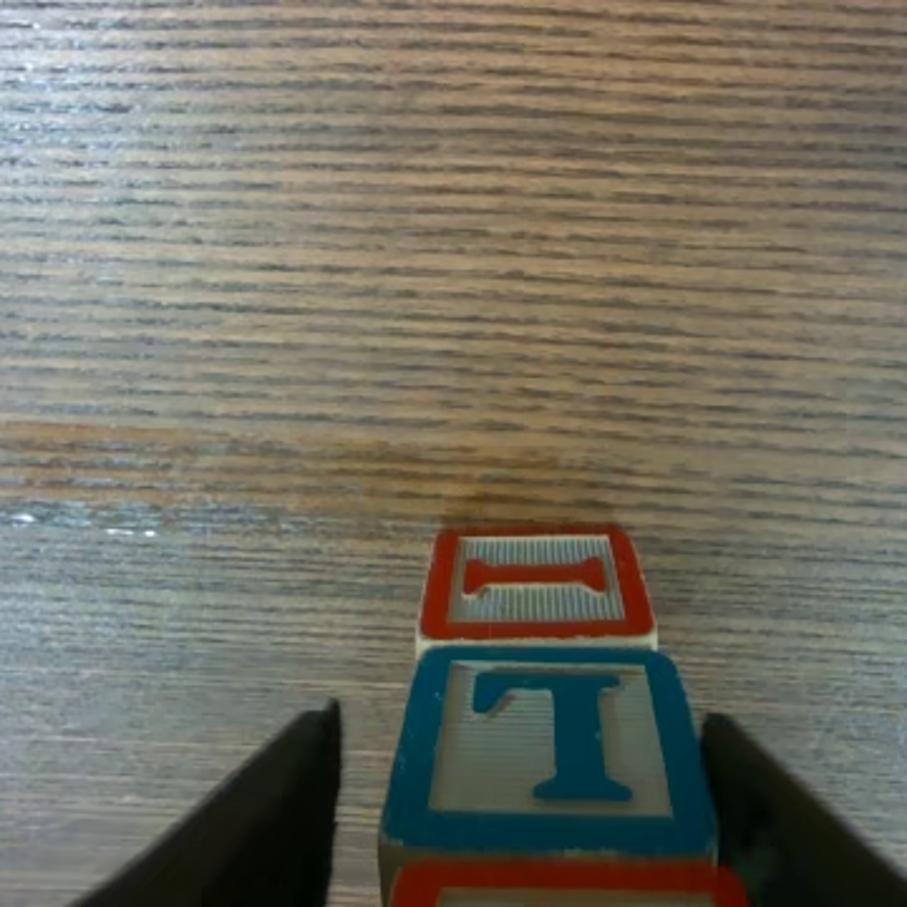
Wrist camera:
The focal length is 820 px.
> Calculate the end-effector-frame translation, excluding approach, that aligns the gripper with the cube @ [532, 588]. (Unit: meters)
right by 0.002 m and up by 0.009 m
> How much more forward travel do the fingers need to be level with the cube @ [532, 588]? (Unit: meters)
0.021 m
